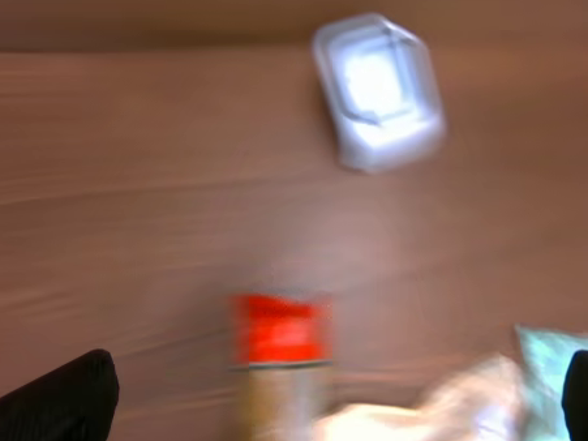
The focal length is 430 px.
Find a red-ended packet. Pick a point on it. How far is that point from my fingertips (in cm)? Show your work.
Where the fingertips would meet: pixel (330, 373), depth ≈ 9.5 cm
Red-ended packet: pixel (282, 329), depth ≈ 39.9 cm
Forward = object depth - fingertip depth = 39.9 - 9.5 = 30.4 cm
Right of the fingertips ≈ -4.9 cm
Down from the fingertips ≈ 6.6 cm
Distance = sqrt(forward^2 + right^2 + down^2) = sqrt(30.4^2 + (-4.9)^2 + 6.6^2) = 31.5 cm
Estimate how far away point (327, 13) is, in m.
0.500
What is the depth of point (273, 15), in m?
0.486
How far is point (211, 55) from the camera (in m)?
0.495
